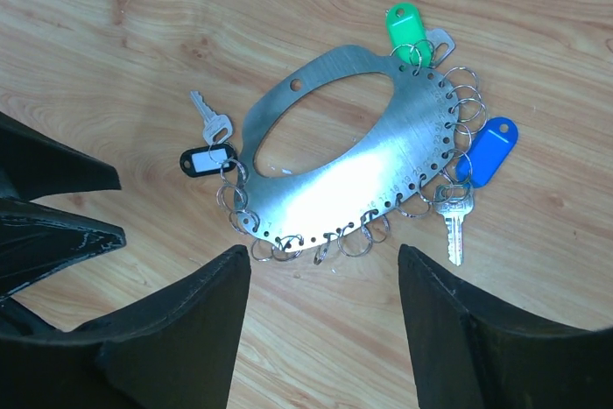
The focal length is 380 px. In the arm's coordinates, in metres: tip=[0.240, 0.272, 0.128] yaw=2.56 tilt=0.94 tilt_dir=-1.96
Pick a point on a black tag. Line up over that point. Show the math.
Black tag: at (206, 160)
Going straight down, the gripper lands at: (361, 240)
Gap right in the picture ≈ -0.117 m
Gap up in the picture ≈ 0.060 m
Picture right, in the arm's axes = (cos(yaw), sin(yaw)) = (cos(2.56), sin(2.56)) = (-0.836, 0.549)
Picture up, in the arm's axes = (-sin(yaw), cos(yaw)) = (-0.549, -0.836)
Move = gap right × picture right + gap up × picture up = -0.117 × (-0.836, 0.549) + 0.060 × (-0.549, -0.836) = (0.065, -0.114) m
New position = tip + move = (0.240, 0.272) + (0.065, -0.114) = (0.305, 0.158) m
Length of the move = √(0.065² + (-0.114)²) = 0.131 m
Lined up before the move (within 0.02 m)? 0.131 ≥ 0.02, so no
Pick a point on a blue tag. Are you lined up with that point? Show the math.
Blue tag: at (490, 151)
Going straight down, the gripper lands at: (361, 240)
Gap right in the picture ≈ 0.084 m
Gap up in the picture ≈ 0.055 m
Picture right, in the arm's axes = (cos(yaw), sin(yaw)) = (cos(2.56), sin(2.56)) = (-0.836, 0.549)
Picture up, in the arm's axes = (-sin(yaw), cos(yaw)) = (-0.549, -0.836)
Move = gap right × picture right + gap up × picture up = 0.084 × (-0.836, 0.549) + 0.055 × (-0.549, -0.836) = (-0.100, 0.000) m
New position = tip + move = (0.240, 0.272) + (-0.100, 0.000) = (0.140, 0.272) m
Length of the move = √((-0.100)² + 0.000²) = 0.100 m
Lined up (within 0.02 m)? 0.100 ≥ 0.02, so no
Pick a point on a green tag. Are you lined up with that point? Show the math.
Green tag: at (405, 23)
Going straight down, the gripper lands at: (361, 240)
Gap right in the picture ≈ 0.034 m
Gap up in the picture ≈ 0.142 m
Picture right, in the arm's axes = (cos(yaw), sin(yaw)) = (cos(2.56), sin(2.56)) = (-0.836, 0.549)
Picture up, in the arm's axes = (-sin(yaw), cos(yaw)) = (-0.549, -0.836)
Move = gap right × picture right + gap up × picture up = 0.034 × (-0.836, 0.549) + 0.142 × (-0.549, -0.836) = (-0.106, -0.100) m
New position = tip + move = (0.240, 0.272) + (-0.106, -0.100) = (0.134, 0.172) m
Length of the move = √((-0.106)² + (-0.100)²) = 0.146 m
Lined up (within 0.02 m)? 0.146 ≥ 0.02, so no
